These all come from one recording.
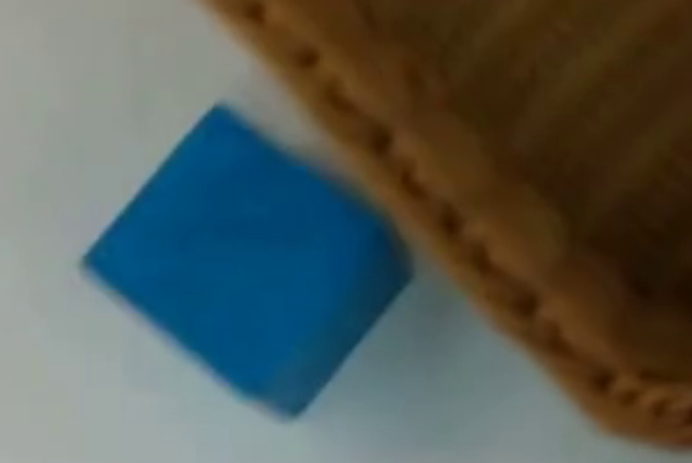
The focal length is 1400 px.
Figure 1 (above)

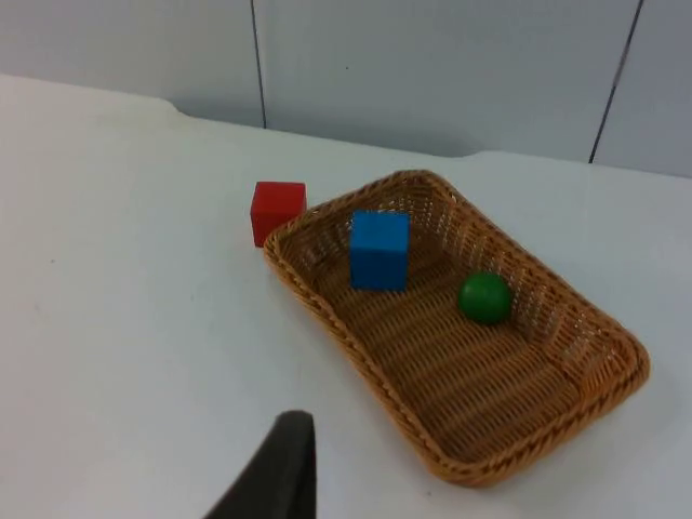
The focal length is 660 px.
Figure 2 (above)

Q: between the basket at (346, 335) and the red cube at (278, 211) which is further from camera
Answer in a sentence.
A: Looking at the basket at (346, 335) and the red cube at (278, 211), the one further back is the red cube.
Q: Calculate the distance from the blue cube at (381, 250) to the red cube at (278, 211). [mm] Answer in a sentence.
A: The straight-line distance between the blue cube at (381, 250) and the red cube at (278, 211) is 122 mm.
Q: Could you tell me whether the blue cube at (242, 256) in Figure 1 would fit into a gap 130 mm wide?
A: Yes
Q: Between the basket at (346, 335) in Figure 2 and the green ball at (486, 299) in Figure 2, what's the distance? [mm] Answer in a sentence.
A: The distance of the basket at (346, 335) in Figure 2 from the green ball at (486, 299) in Figure 2 is about 128 mm.
